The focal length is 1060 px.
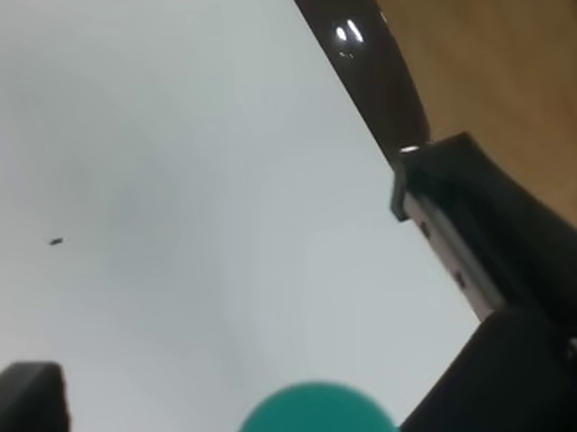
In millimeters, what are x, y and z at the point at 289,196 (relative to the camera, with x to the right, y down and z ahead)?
(0, -8, 446)

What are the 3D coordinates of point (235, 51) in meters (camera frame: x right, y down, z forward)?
(-0.023, -0.072, 0.462)

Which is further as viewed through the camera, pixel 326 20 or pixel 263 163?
pixel 326 20

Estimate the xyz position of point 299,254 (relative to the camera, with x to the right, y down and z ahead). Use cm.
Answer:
(0.5, 1.6, 43.4)

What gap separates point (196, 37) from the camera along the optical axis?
44.8 centimetres

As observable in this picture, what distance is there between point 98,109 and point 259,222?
0.079 metres

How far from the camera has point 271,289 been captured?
414mm

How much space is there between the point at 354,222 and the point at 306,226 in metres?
0.032

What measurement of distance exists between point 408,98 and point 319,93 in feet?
1.251

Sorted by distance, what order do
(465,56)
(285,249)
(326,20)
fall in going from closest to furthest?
(285,249) < (326,20) < (465,56)

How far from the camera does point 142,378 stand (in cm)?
35.3

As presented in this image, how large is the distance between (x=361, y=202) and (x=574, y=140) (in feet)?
6.636

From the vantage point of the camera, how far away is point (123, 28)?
0.418 m

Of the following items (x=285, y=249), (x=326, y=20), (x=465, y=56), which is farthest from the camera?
(x=465, y=56)

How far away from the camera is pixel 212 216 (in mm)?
408

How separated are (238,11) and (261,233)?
11.4 cm

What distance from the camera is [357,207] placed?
47.6 centimetres

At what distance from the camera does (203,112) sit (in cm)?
43.0

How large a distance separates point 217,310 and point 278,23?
0.166 meters

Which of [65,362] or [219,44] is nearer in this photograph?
[65,362]

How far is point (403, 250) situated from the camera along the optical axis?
0.487 metres

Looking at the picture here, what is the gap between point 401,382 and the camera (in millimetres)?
446

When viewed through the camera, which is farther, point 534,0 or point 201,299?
point 534,0
